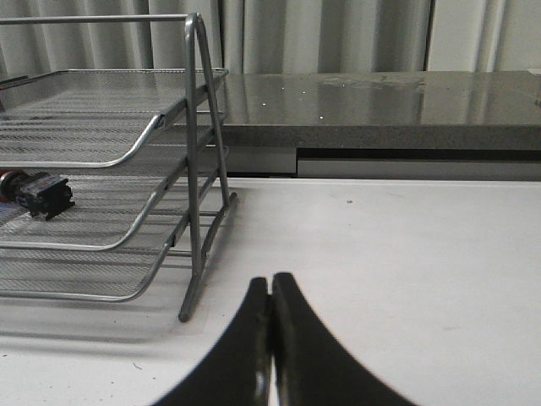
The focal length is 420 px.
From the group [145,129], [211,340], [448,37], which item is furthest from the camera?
[448,37]

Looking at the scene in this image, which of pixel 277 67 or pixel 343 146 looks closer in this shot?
pixel 343 146

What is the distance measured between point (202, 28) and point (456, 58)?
101.2 centimetres

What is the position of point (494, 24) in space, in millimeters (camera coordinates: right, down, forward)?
(612, -456, 1132)

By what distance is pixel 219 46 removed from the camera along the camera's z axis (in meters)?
1.29

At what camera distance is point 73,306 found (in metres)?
0.41

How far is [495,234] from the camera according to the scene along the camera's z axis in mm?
526

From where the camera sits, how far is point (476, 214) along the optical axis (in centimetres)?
57.6

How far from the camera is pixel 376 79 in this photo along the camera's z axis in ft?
3.65

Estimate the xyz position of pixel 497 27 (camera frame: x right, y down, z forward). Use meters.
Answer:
(0.617, -0.445, 1.127)

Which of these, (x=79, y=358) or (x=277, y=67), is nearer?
(x=79, y=358)

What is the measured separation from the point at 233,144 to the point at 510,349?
1.588 ft

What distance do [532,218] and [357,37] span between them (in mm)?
854

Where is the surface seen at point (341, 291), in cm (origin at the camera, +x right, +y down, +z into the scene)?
(7.6, 10.1, 42.7)

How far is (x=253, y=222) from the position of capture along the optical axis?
56.8 cm

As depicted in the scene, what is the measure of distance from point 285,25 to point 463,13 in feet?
1.64

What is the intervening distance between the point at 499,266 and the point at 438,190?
204 mm

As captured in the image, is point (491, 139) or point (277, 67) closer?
point (491, 139)

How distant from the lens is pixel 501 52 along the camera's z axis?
3.838 ft

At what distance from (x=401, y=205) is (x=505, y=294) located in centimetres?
20.7

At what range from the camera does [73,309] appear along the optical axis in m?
0.41

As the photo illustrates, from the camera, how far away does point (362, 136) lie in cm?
66.6

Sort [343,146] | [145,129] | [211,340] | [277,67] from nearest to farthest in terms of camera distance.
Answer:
[145,129]
[211,340]
[343,146]
[277,67]
